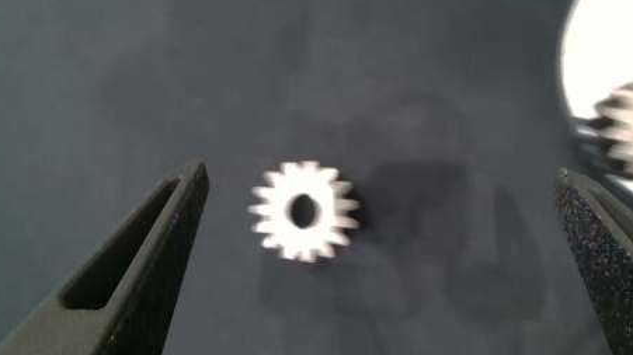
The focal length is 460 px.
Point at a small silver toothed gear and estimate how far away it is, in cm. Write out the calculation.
Location: (303, 243)
Opposite edges: (249, 207), (347, 214)
Size in the image = √((347 − 249)² + (214 − 207)²) = 98 px
True size ≈ 4.1 cm
Distance from the camera = focal length × true size / size in the image = 460 × 4.1 / 98 = 19.2 cm
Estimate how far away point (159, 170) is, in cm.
21.9
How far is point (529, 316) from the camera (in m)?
0.209
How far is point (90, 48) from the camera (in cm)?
21.9
